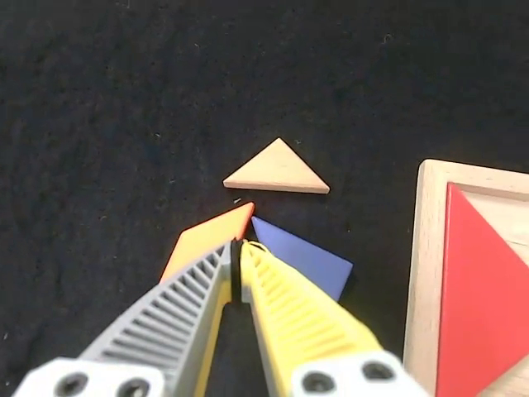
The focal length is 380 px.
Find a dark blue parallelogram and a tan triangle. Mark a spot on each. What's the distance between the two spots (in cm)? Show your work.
Dark blue parallelogram: at (305, 259), depth ≈ 15.6 cm
Tan triangle: at (277, 169), depth ≈ 17.2 cm
Offset in the image plane ≈ 4.0 cm
Depth offset = 17.2 - 15.6 = 1.6 cm
Total distance = √(offset in the image plane² + depth offset²) = √(4.0² + 1.6²) = 4.3 cm
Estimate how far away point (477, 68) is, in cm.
19.2
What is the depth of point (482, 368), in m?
0.14
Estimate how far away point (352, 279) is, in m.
0.16
